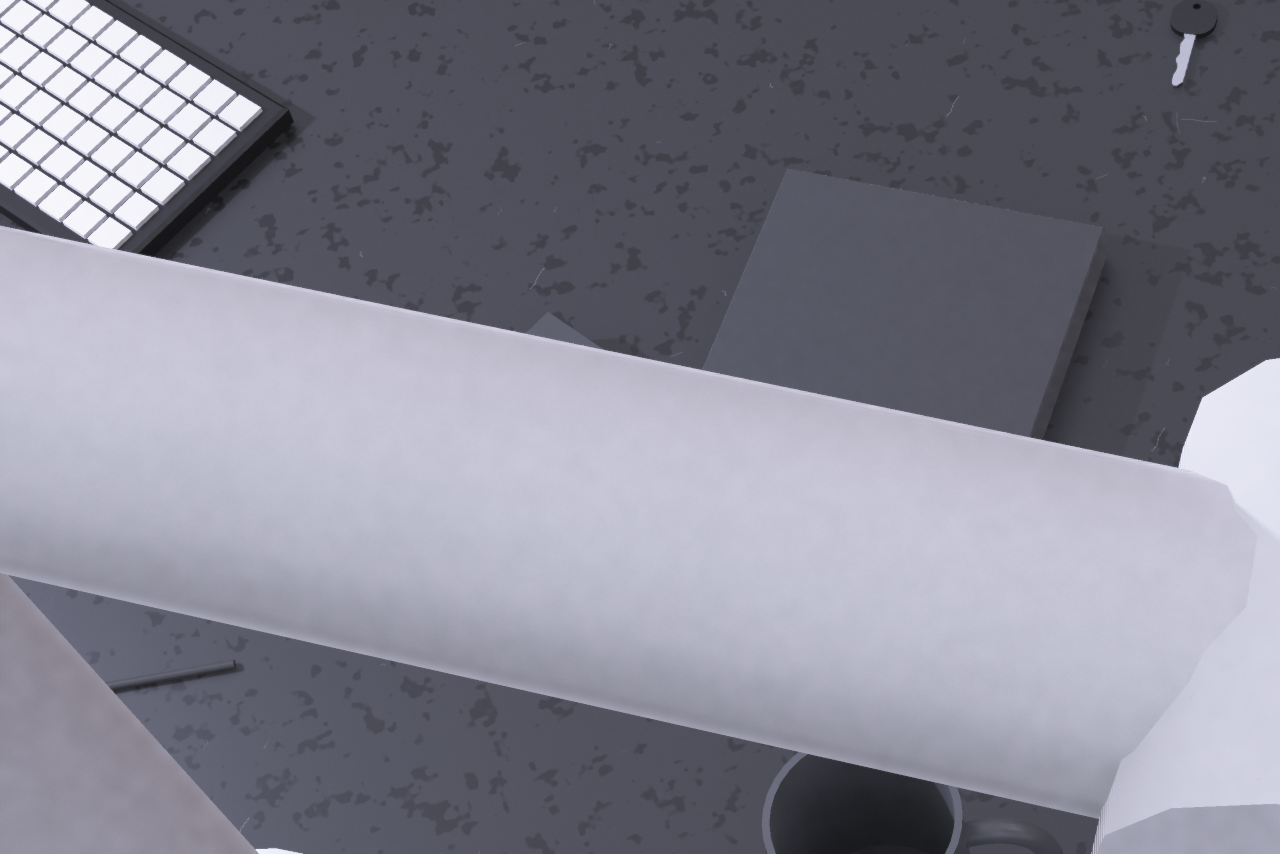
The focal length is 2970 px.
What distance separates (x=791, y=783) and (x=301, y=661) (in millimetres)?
281

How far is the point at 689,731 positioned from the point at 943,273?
252 mm

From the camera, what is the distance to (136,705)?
1353mm

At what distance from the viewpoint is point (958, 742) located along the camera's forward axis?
0.63m

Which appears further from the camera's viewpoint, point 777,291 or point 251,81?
point 251,81

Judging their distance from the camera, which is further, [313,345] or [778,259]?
[778,259]

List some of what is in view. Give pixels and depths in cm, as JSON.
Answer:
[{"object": "key", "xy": [1190, 30], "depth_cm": 146.6}]

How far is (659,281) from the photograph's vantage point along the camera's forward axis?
1439 mm

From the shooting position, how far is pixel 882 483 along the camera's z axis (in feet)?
2.07

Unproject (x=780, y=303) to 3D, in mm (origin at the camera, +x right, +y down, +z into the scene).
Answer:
(66, -58, 1389)

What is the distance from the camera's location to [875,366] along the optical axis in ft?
4.46

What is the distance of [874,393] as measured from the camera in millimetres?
1352

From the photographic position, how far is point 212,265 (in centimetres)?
149.1

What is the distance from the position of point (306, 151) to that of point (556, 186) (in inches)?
5.40

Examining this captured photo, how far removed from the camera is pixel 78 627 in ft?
4.54

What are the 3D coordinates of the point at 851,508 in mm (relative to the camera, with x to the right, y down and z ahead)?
(45, 17, 628)

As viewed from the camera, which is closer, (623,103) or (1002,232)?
(1002,232)

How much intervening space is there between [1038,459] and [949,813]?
55.9 cm
